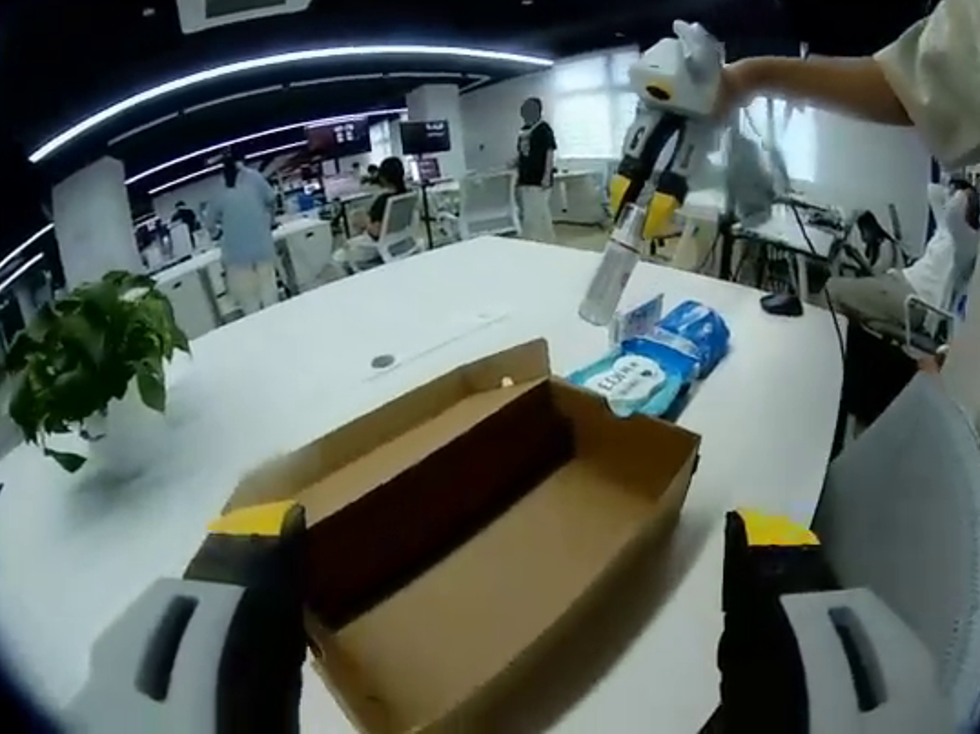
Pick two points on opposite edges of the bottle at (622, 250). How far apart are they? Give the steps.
Actual size ≈ 12.1 cm
Edges: (590, 323), (642, 208)
Size in pixels = √((642 − 590)² + (323 − 208)²) = 126 px
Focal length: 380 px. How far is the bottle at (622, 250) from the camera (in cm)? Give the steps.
Depth = focal length × actual size ÷ size in pixels = 380 × 12.1 ÷ 126 = 36.5 cm
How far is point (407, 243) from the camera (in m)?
2.817
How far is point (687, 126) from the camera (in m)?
0.283
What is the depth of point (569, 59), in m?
4.276
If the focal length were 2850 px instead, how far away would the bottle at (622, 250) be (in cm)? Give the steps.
Depth = focal length × actual size ÷ size in pixels = 2850 × 12.1 ÷ 126 = 273.7 cm
